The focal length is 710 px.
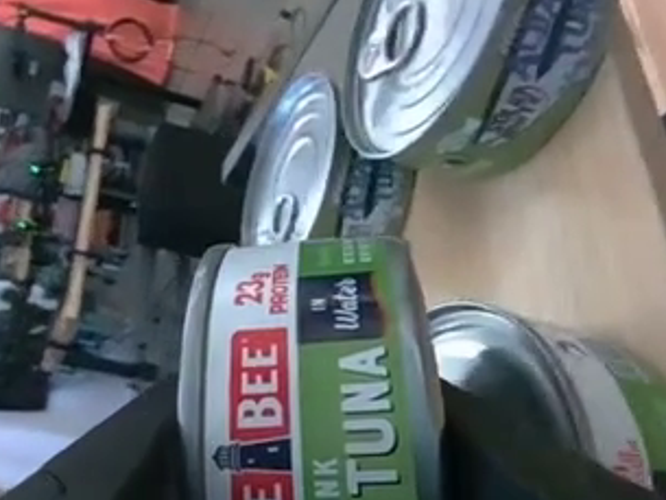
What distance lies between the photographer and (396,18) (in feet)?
0.741

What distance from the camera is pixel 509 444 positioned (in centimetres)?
8.4

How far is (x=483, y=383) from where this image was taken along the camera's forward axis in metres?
0.137

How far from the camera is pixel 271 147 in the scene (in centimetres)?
30.2

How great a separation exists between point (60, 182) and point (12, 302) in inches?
28.85

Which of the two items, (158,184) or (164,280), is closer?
(158,184)

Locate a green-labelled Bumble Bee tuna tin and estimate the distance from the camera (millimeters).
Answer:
[308,481], 81 millimeters

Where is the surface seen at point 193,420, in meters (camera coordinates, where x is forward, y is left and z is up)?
(0.085, 0.017, -0.021)

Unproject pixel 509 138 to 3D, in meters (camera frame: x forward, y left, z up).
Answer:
(0.195, -0.046, 0.029)

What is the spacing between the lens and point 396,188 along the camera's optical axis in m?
0.253

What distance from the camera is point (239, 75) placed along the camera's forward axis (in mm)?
4214

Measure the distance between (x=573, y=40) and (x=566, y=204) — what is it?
0.039 metres

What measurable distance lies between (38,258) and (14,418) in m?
1.238

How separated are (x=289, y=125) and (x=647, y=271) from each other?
0.162 meters

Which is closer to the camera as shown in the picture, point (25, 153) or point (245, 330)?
point (245, 330)

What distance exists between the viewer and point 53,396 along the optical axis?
411.0 centimetres

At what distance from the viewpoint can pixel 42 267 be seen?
3.699 meters

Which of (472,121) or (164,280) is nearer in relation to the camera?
(472,121)
